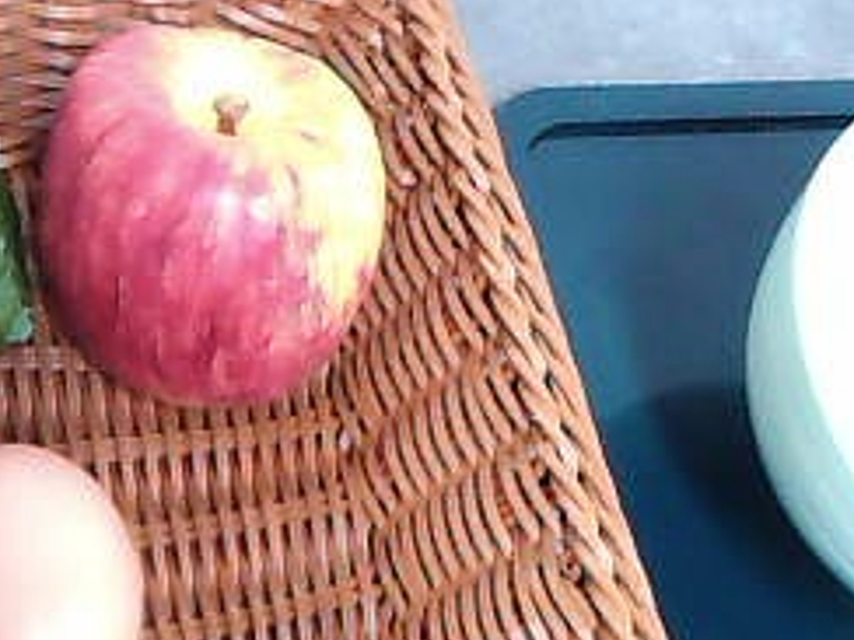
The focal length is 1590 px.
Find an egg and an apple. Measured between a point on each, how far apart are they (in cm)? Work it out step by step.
Egg: pixel (22, 582), depth ≈ 29.2 cm
Apple: pixel (211, 232), depth ≈ 30.2 cm
Gap in the image plane ≈ 7.4 cm
Depth gap = 30.2 − 29.2 = 1.0 cm
Straight-line distance = √(gap in the image plane² + depth gap²) = √(7.4² + 1.0²) = 7.5 cm
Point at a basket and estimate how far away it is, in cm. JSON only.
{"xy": [390, 547], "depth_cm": 35.5}
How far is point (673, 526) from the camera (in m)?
0.40
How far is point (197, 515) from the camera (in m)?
0.35
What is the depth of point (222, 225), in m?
0.30
